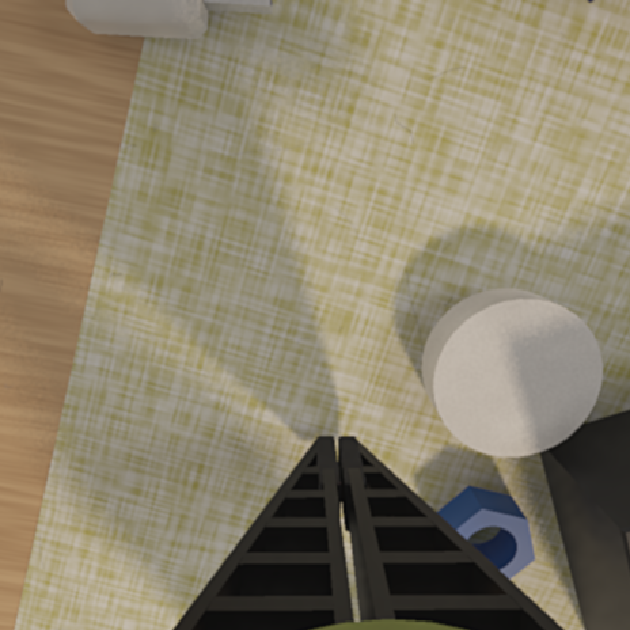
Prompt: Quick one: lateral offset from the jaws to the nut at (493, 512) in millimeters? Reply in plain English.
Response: Looks like 48 mm to the right.

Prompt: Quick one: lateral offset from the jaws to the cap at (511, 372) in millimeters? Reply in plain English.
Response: Looks like 48 mm to the right.

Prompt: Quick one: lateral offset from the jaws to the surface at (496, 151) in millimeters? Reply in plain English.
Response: Looks like 44 mm to the right.

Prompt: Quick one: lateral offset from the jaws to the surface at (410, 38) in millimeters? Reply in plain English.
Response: Looks like 18 mm to the right.

